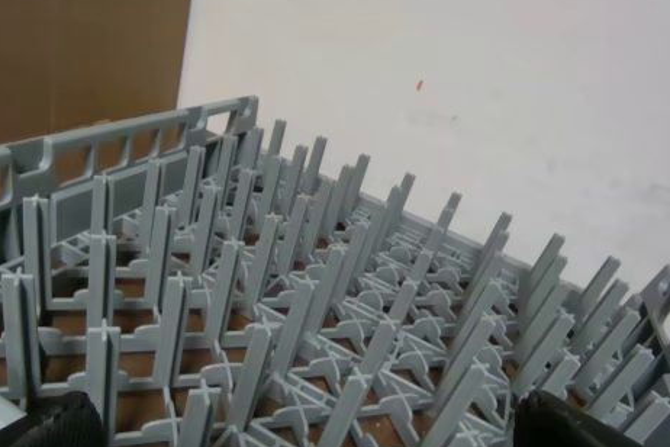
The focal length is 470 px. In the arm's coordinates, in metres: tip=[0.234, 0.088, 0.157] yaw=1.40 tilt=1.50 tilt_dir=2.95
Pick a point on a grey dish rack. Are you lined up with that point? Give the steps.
Grey dish rack: pixel (342, 354)
Spot straight below the gripper: below the picture
Error right in the picture ≈ 0.072 m
Error up in the picture ≈ 0.195 m
Picture right, in the arm's axes = (cos(yaw), sin(yaw)) = (cos(1.40), sin(1.40)) = (0.170, 0.985)
Picture up, in the arm's axes = (-sin(yaw), cos(yaw)) = (-0.985, 0.170)
Move = error right * picture right + error up * picture up = 0.072 * (0.170, 0.985) + 0.195 * (-0.985, 0.170) = (-0.180, 0.104) m
New position = tip + move = (0.234, 0.088) + (-0.180, 0.104) = (0.054, 0.192) m
Distance to move = sqrt((-0.180)^2 + 0.104^2) = 0.208 m
Lined up (within 0.02 m)? 0.208 >= 0.02, so no
